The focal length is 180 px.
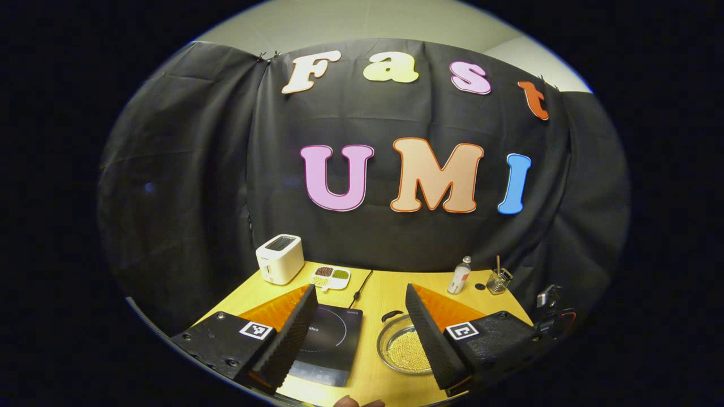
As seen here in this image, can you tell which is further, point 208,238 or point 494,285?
point 208,238

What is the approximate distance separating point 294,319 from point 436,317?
0.295 feet

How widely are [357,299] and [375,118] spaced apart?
0.731 metres

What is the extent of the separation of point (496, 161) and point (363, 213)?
589mm

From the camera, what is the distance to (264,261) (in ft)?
1.791

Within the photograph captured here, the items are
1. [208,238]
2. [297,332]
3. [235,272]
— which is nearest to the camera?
[297,332]

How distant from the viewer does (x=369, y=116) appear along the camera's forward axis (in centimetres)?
57.9

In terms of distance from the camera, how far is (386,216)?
673mm

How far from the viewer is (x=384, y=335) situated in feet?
1.082

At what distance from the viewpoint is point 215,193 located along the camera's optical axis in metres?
0.613

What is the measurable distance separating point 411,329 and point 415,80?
36.25 inches

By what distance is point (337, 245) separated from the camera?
0.738 m

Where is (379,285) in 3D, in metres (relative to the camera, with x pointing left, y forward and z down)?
(-0.066, 0.633, 0.338)

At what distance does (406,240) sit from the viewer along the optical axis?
2.261 ft

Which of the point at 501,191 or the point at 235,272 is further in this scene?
the point at 235,272

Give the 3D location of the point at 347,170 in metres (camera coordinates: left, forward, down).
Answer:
(0.053, 0.648, -0.155)

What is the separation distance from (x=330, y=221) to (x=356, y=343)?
513mm

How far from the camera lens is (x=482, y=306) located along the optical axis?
0.454 m

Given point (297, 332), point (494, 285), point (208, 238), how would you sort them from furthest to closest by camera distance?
1. point (208, 238)
2. point (494, 285)
3. point (297, 332)

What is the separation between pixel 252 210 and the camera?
76.2cm

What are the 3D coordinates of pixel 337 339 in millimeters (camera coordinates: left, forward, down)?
(60, 335, 373)

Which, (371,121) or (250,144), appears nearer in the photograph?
(371,121)

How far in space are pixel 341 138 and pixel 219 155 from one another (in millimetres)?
567
